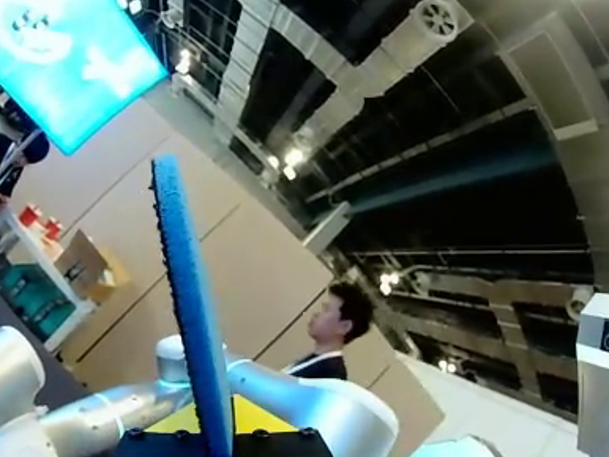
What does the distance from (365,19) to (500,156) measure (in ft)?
8.843

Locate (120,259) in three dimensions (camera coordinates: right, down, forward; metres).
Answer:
(-1.189, 0.184, 1.931)

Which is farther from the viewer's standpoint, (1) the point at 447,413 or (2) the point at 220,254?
(1) the point at 447,413

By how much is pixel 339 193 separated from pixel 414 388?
20.550 feet

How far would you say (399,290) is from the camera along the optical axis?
8733 mm

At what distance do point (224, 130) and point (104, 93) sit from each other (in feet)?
25.308

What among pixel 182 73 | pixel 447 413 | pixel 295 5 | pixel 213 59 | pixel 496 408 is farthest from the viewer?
pixel 182 73

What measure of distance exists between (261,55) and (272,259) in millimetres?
5293

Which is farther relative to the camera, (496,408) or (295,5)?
(295,5)

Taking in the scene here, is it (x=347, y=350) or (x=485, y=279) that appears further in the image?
(x=485, y=279)

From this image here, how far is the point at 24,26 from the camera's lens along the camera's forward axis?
826mm

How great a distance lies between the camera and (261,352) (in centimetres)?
195.8

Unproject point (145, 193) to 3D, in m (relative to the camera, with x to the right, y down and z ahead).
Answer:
(-1.063, -0.264, 2.085)

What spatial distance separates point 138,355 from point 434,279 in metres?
7.103

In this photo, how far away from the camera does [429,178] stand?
559.2 centimetres

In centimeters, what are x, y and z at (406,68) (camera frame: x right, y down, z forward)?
(149.2, -217.9, 407.1)

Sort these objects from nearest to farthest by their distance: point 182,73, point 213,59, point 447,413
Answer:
point 447,413
point 213,59
point 182,73

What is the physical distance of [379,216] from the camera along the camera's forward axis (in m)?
7.418

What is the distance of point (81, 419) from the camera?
349mm

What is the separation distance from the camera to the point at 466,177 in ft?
15.779

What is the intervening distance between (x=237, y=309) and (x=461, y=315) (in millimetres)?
7167

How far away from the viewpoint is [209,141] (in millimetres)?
8502

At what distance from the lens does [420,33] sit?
138.19 inches
